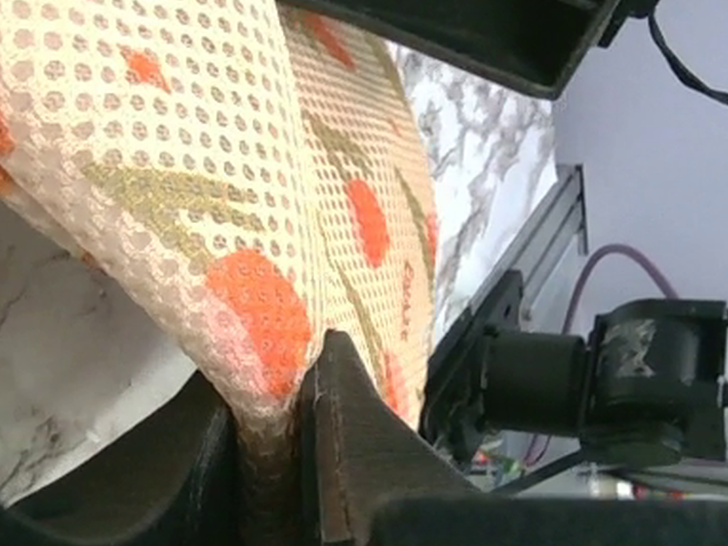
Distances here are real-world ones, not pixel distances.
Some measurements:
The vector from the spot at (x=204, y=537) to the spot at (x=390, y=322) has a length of 4.2 inches.
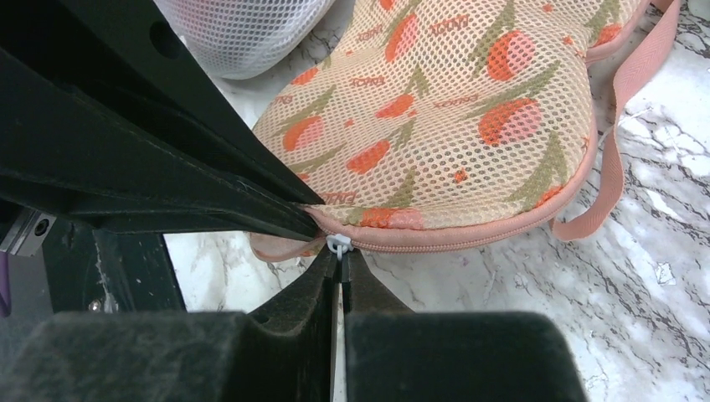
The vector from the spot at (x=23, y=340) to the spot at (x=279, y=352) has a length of 16.1 inches.
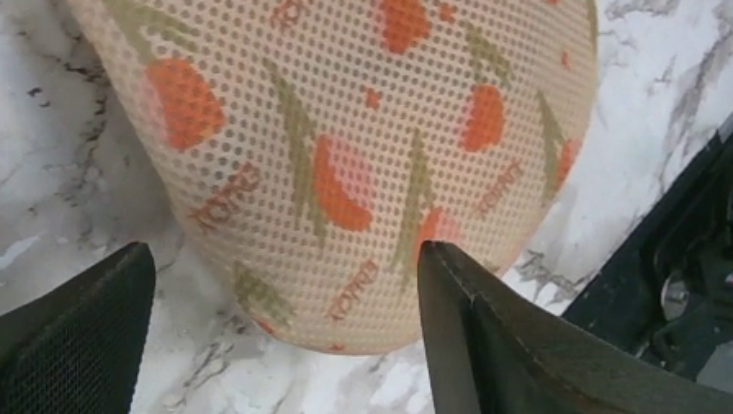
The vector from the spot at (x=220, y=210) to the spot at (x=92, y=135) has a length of 1.8 inches.
